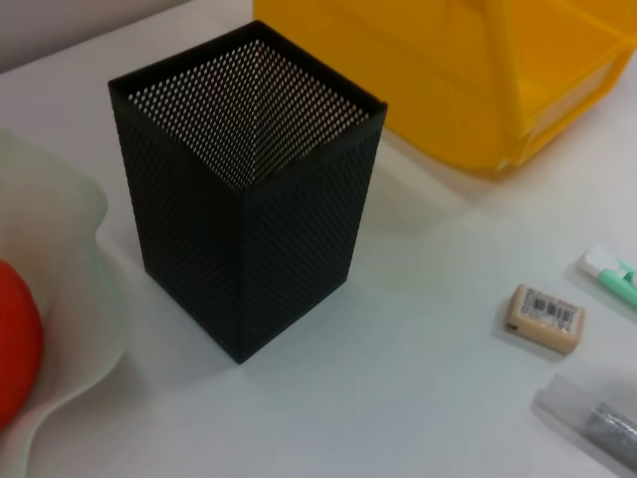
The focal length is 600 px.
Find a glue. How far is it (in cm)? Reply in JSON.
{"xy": [597, 422], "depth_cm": 26.3}
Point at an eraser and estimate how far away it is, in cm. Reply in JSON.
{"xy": [541, 317], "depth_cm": 28.6}
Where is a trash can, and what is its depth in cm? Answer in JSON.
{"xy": [448, 71], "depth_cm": 31.5}
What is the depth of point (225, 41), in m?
0.24
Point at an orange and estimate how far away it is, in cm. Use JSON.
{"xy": [15, 339], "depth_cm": 22.7}
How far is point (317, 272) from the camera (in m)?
0.27
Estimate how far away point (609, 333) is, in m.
0.30
